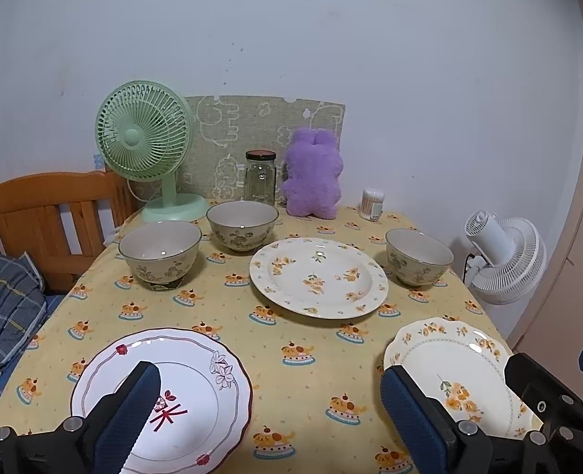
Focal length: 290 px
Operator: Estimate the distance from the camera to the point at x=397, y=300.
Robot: Measured from the camera, the point at x=397, y=300 is 42.3 cm away.
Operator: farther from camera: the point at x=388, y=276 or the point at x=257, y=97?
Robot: Of the point at x=388, y=276 and the point at x=257, y=97, the one sitting further away is the point at x=257, y=97.
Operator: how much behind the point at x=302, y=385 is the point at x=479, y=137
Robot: The difference in camera distance, the point at x=479, y=137 minus the point at x=302, y=385, is 44.3 cm.
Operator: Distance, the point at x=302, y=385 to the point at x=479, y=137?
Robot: A straight line from the point at x=302, y=385 to the point at x=479, y=137 would be 87.0 cm long.
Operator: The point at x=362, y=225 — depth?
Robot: From the viewpoint of this photo, the point at x=362, y=225 is 67.3 cm away.
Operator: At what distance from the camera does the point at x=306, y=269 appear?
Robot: The distance between the lens and the point at x=306, y=269 is 46.4 cm.
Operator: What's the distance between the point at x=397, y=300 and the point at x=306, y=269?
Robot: Straight-line distance, the point at x=397, y=300 to the point at x=306, y=269: 15.6 cm.
